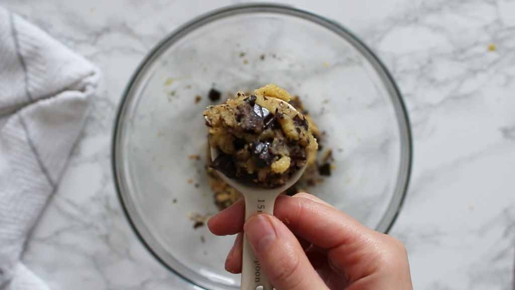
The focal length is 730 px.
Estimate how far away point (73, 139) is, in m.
0.420
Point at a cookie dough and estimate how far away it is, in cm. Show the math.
Location: (259, 137)
Edges: (205, 118), (314, 154)
Span in the image = √((314 - 205)² + (154 - 118)²) = 115 px
True span ≈ 5.0 cm
Distance from the camera = focal length × true span / span in the image = 730 × 5.0 / 115 = 31.7 cm
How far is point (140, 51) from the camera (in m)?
0.424
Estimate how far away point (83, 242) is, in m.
0.422
